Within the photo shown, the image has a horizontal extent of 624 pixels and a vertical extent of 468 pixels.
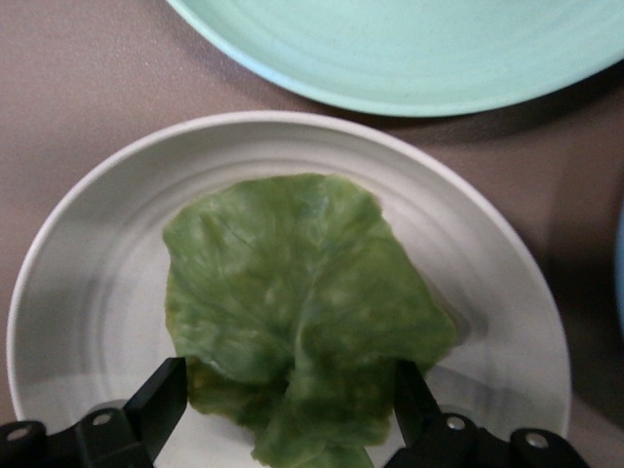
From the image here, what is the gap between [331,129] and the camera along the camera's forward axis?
10.8cm

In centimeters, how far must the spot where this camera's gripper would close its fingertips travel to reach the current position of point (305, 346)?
4.4

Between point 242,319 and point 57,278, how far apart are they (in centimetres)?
7.0

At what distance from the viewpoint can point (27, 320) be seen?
0.447 feet

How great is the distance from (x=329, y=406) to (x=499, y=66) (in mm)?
121

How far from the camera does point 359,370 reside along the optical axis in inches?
5.17

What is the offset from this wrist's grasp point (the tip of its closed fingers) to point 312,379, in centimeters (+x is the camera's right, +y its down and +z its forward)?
(0.9, -1.3, -3.4)

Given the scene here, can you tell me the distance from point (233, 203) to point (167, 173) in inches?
0.97

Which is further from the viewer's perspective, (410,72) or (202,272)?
(202,272)

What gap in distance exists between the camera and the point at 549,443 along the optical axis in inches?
3.75

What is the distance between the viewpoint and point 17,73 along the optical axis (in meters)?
0.140

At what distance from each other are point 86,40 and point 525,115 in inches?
6.14

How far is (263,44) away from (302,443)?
0.439 ft

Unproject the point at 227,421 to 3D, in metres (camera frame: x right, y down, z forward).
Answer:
(-0.036, 0.076, 0.155)

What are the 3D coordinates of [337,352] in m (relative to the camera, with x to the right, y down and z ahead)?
(0.008, 0.039, 0.129)

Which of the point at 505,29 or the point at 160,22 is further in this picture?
the point at 160,22

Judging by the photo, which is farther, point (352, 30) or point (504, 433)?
point (504, 433)

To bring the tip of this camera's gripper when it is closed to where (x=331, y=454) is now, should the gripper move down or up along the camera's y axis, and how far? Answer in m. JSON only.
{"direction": "down", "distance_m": 0.019}

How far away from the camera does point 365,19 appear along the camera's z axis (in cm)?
11.6

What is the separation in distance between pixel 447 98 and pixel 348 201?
0.139 feet

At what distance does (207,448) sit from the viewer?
6.21 inches

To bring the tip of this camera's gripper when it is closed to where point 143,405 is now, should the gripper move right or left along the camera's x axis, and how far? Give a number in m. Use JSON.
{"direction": "left", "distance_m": 0.043}

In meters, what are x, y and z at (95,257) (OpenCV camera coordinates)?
(-0.082, 0.007, 0.140)

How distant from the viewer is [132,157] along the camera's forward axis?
0.118 m

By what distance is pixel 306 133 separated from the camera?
11.5cm
